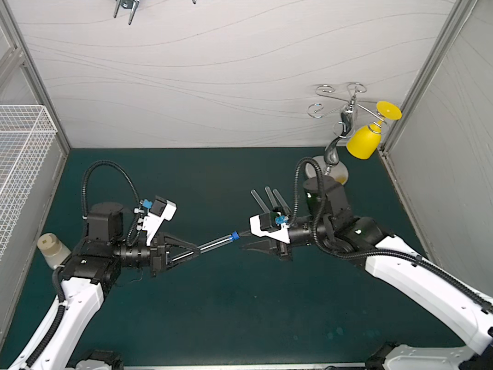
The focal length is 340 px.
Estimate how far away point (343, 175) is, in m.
1.15
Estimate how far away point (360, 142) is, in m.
1.03
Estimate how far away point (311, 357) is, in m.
0.80
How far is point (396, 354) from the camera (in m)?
0.65
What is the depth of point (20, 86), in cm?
98.9
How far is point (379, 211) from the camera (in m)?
1.09
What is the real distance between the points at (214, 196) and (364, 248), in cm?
59.8
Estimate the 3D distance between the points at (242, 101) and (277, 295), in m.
0.61
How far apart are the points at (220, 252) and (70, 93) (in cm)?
73.7
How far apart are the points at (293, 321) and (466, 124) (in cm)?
69.2
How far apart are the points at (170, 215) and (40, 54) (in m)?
0.68
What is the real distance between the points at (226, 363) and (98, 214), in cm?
47.0
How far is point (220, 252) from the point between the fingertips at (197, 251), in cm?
4.6
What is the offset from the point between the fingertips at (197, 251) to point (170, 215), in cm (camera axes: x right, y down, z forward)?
-5.2, -7.7, -3.6
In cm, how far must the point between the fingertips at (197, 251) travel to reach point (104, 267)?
19.6
